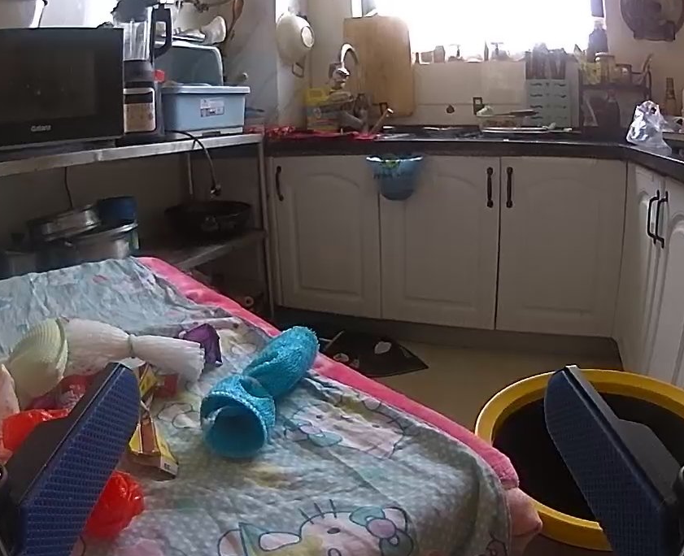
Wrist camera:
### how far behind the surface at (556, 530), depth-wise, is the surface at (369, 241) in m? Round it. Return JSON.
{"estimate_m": 1.4}

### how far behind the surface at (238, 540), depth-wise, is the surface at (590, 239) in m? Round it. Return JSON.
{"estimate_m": 1.2}

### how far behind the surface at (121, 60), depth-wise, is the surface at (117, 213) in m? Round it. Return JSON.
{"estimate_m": 0.4}

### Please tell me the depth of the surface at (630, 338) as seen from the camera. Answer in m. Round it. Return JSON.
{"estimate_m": 1.2}

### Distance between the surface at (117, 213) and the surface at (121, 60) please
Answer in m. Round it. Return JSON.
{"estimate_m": 0.5}

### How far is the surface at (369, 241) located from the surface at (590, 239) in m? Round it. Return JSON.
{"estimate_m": 0.7}

